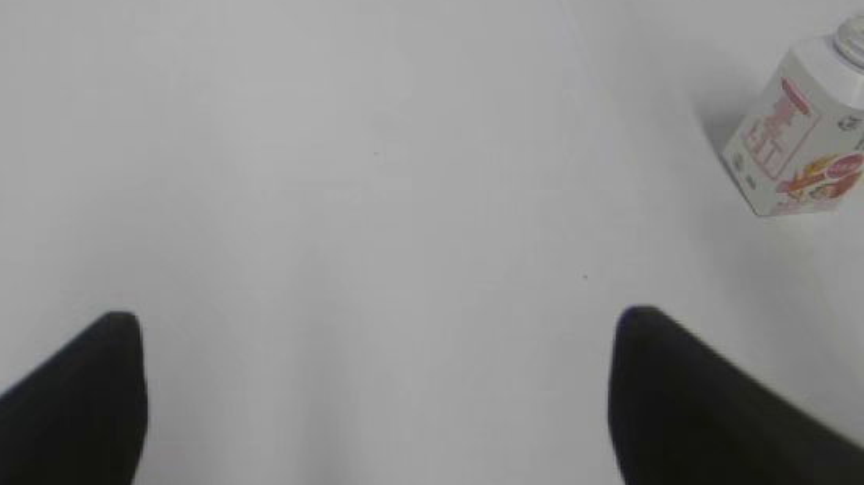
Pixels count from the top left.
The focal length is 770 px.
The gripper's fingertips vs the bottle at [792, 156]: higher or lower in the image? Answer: lower
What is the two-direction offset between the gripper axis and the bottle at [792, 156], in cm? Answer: right by 23.7, down by 9.0
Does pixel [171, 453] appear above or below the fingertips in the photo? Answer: below
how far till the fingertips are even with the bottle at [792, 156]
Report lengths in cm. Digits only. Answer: 30.7
